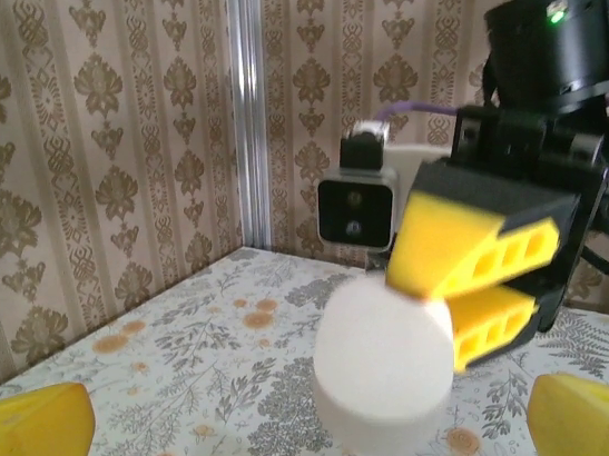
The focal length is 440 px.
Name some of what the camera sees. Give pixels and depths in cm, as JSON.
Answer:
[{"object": "white case", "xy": [381, 376], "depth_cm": 11.6}]

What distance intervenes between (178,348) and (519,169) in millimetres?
437

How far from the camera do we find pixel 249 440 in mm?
372

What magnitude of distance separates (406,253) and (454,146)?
7.9 centimetres

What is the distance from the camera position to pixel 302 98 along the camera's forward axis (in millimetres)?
740

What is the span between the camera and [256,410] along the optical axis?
1.337 ft

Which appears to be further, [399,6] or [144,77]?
[399,6]

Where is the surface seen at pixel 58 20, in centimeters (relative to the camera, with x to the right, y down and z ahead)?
(-27.0, -22.7, 47.6)

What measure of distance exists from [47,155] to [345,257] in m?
0.49

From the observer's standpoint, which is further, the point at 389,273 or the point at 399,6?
the point at 399,6

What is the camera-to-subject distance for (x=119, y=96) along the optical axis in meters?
0.56

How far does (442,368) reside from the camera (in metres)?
0.12

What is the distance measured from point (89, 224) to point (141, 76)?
210 mm

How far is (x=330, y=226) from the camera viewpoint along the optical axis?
0.793 feet

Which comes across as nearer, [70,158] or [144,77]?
[70,158]

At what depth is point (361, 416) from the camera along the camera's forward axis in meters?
0.11

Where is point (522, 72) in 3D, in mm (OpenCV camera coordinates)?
(113, -80, 227)

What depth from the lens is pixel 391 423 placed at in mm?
107
